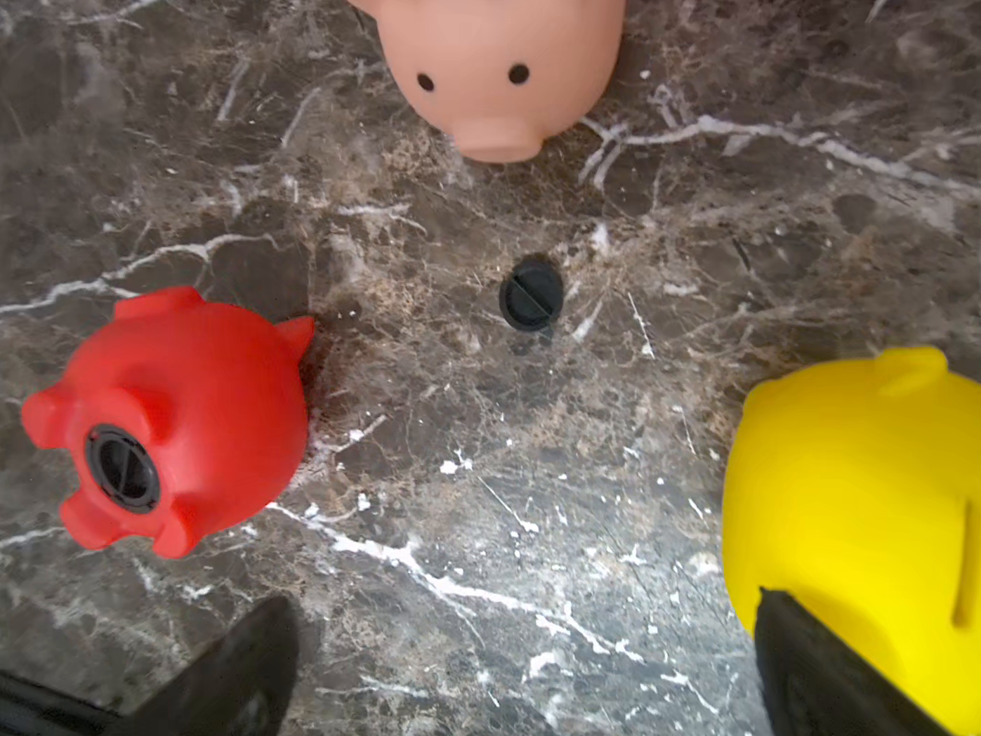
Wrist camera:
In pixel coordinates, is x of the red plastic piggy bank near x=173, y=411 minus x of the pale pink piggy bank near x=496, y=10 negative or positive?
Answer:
Negative.
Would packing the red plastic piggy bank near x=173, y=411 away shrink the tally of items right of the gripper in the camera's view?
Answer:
No.
